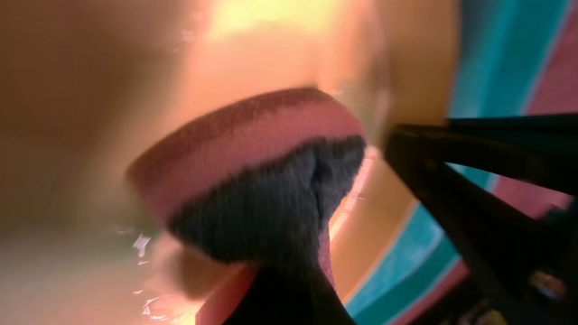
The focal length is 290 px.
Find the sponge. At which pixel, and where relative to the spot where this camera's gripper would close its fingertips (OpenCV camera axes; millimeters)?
[262,171], offset (-7, -31, -6)

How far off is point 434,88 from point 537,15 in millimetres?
73

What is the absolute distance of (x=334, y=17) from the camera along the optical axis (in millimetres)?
86

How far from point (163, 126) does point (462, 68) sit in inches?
4.86

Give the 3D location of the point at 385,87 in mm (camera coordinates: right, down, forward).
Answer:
(35, -28, 106)

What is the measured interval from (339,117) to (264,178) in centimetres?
3.6

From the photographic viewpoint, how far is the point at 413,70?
0.334 feet

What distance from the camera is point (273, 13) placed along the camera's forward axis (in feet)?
0.25

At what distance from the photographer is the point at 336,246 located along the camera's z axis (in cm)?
14.2

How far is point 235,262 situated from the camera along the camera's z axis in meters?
0.09

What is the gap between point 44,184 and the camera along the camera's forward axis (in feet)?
0.22

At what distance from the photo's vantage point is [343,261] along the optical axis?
0.14 m

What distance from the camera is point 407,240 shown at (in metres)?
0.19

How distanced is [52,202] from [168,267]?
4.1 centimetres

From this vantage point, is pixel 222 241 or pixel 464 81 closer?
pixel 222 241

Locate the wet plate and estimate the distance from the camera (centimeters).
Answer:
(135, 73), 6.7 centimeters

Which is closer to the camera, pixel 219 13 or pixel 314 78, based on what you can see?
pixel 219 13

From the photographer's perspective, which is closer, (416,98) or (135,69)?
(135,69)

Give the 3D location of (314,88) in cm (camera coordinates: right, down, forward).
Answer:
(0.8, -2.5, 9.8)
